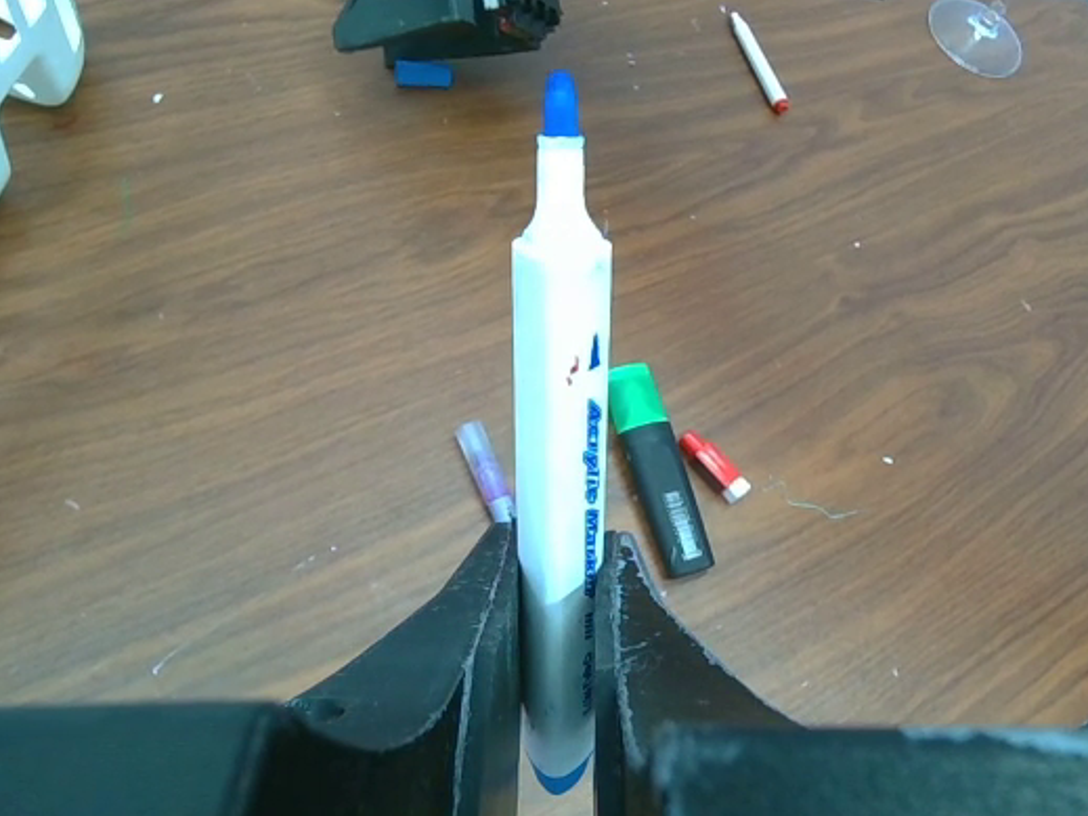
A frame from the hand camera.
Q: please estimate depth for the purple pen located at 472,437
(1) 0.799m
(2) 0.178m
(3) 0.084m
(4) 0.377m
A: (4)
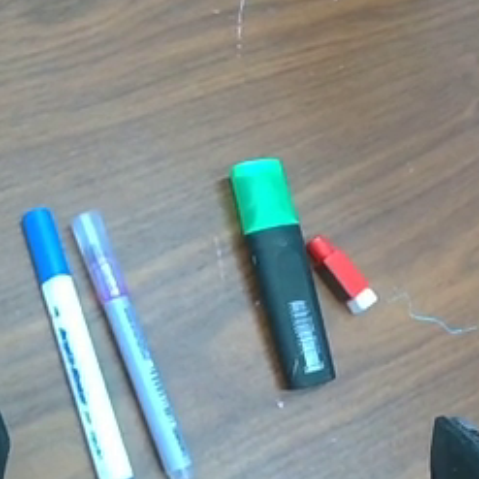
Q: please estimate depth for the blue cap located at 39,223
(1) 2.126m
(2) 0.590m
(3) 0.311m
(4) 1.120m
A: (3)
